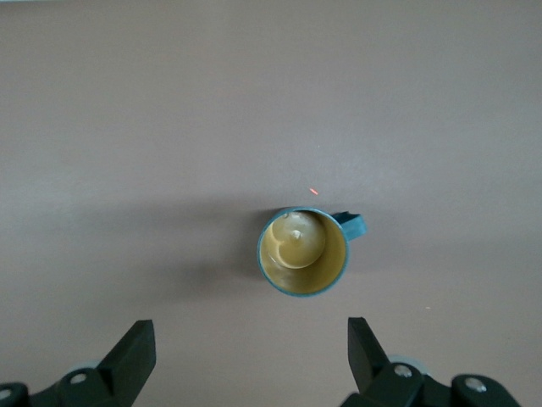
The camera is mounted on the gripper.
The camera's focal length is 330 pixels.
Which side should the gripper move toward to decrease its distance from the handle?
Right
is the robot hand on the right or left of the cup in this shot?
Left
